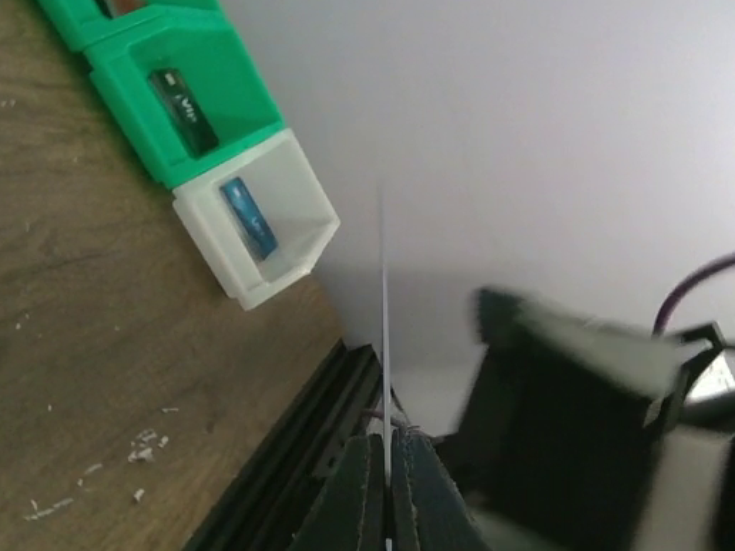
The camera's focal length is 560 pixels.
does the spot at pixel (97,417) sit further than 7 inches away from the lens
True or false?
true
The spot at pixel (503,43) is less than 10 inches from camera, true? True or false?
false
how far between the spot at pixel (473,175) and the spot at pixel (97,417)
The vector from the spot at pixel (473,175) to the spot at pixel (97,417) has a length of 20.3 inches.
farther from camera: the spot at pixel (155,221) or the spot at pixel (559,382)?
Of the spot at pixel (155,221) and the spot at pixel (559,382), the more remote from the camera is the spot at pixel (155,221).
